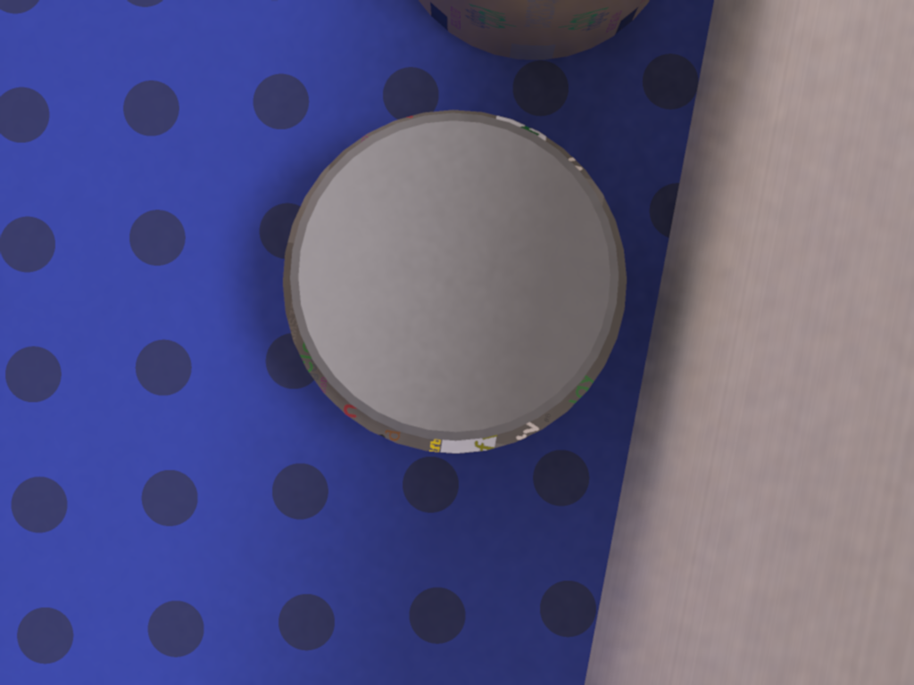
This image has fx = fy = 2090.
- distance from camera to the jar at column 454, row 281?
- 463 millimetres
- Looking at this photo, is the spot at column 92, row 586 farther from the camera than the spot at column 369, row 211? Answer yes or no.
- yes
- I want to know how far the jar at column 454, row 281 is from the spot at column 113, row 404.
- 135 millimetres
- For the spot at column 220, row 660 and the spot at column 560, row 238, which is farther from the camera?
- the spot at column 220, row 660
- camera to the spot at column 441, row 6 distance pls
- 528 millimetres
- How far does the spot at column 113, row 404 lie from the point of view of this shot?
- 558 millimetres
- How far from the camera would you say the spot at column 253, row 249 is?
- 559 millimetres
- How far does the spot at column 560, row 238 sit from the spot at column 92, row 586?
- 176 millimetres
